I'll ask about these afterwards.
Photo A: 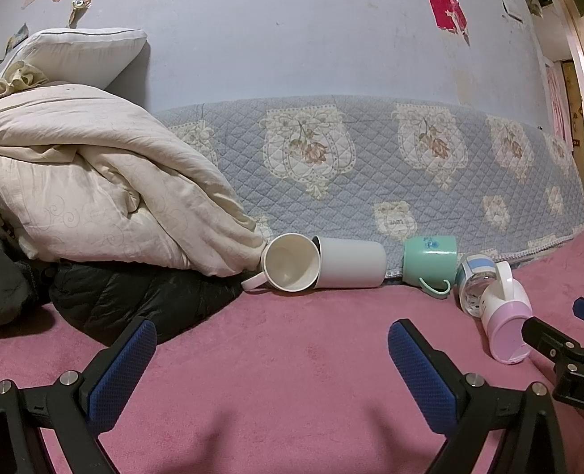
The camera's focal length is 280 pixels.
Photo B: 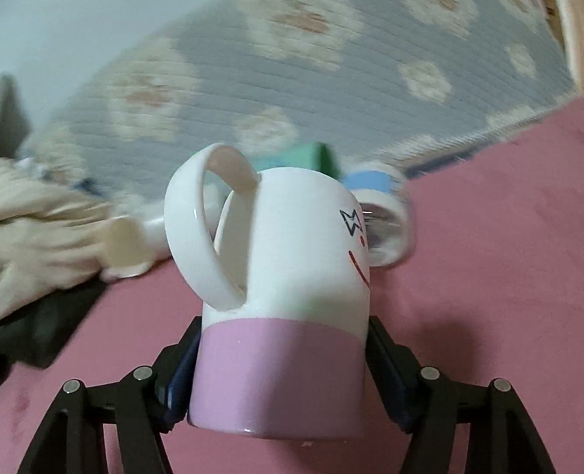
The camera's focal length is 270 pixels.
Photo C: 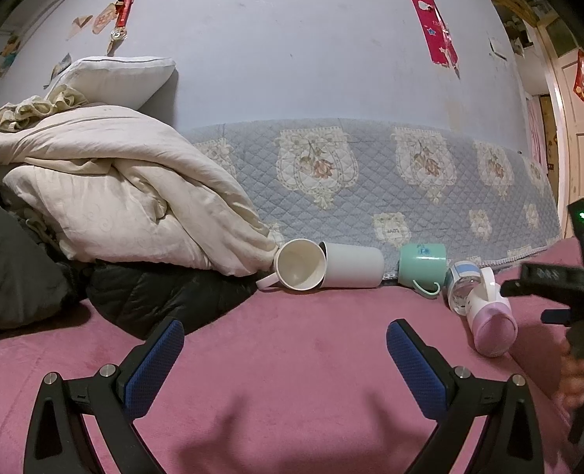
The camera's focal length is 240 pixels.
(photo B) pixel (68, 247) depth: 277mm
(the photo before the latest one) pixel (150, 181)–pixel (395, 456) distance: 505mm
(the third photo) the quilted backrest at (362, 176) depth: 540mm
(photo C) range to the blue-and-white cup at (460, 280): 317mm
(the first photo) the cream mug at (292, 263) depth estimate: 395mm
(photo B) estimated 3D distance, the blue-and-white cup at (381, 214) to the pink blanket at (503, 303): 129mm
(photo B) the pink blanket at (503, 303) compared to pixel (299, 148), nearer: the pink blanket at (503, 303)
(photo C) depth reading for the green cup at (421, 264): 378mm
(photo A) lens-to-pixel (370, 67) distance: 586mm
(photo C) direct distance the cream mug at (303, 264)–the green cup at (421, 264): 210mm
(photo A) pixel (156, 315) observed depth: 261mm
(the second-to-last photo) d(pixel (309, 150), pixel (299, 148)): 16mm
